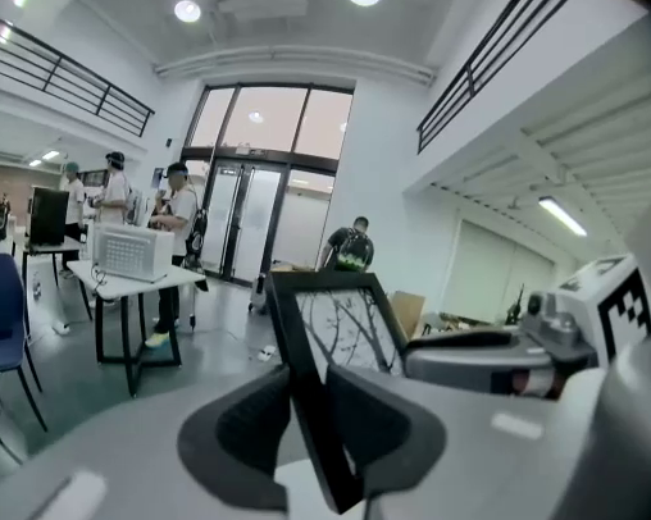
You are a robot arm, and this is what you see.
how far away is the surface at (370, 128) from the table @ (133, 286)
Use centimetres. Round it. About 394 cm
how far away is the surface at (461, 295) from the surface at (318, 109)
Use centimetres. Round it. About 468 cm
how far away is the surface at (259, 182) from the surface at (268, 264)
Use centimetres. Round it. About 167 cm
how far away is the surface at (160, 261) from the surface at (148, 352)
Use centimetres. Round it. About 94 cm
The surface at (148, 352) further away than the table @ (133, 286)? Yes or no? Yes
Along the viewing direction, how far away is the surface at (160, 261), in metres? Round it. About 0.87 m
